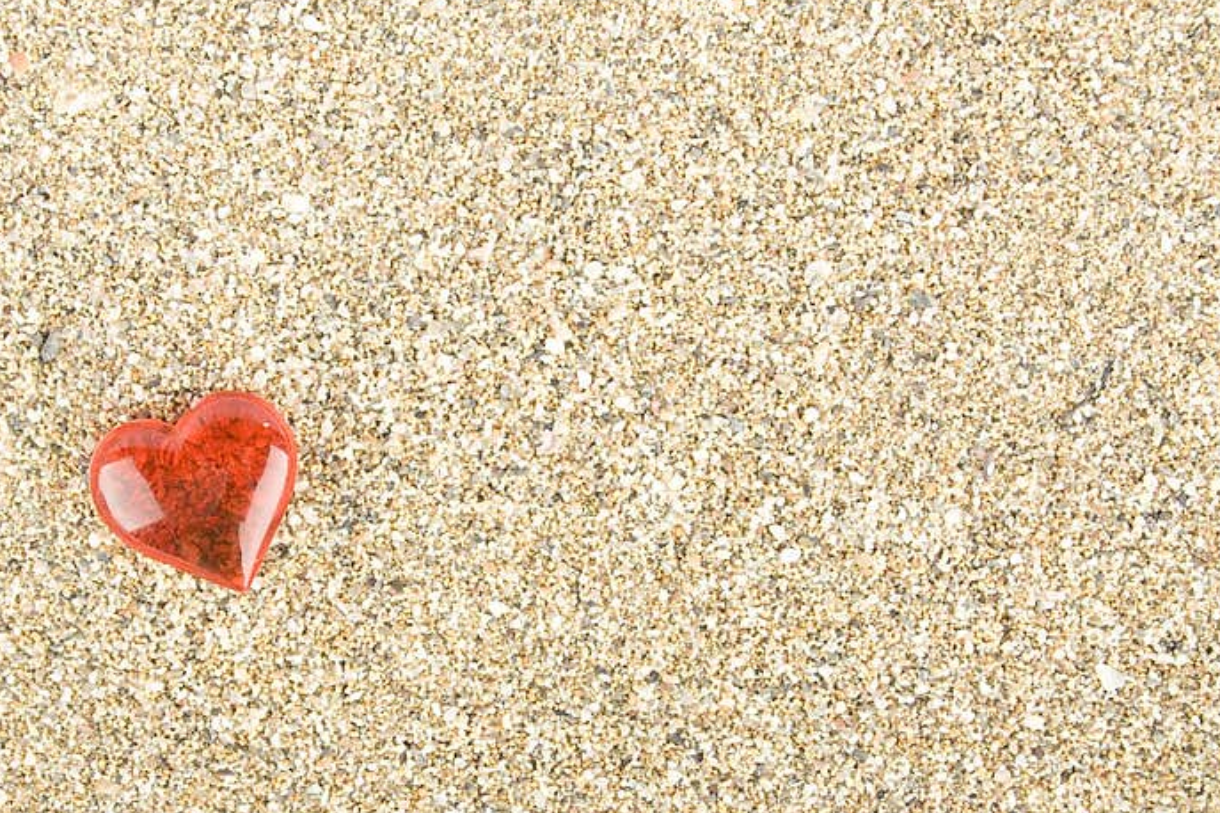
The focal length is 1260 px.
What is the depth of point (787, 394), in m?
0.150
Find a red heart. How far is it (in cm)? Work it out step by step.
Position in the image: (199, 485)
Edges: (96, 506), (295, 467)
Apparent span = sqrt((295 - 96)^2 + (506 - 467)^2) = 203 px
Real span: about 2.2 cm
Depth = focal length * real span / apparent span = 1260 * 2.2 / 203 = 13.7 cm
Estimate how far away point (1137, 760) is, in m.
0.153
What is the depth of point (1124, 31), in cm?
14.9
